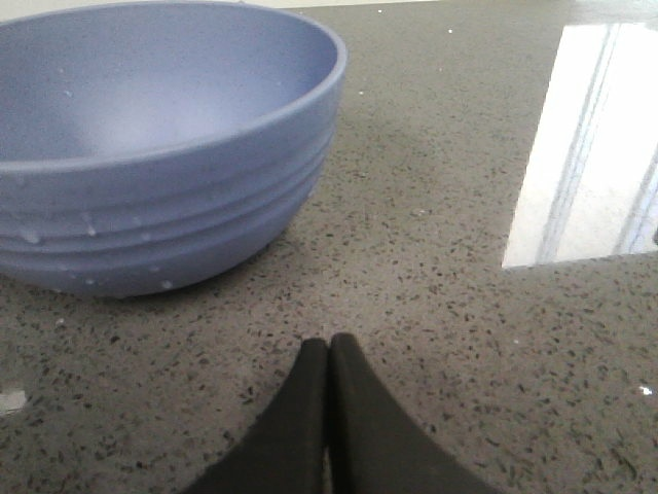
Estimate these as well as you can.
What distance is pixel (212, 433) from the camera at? ~14.0 cm
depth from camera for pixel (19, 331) ~17.0 cm
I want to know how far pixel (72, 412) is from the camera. ~14.5 cm
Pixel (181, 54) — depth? ~23.4 cm
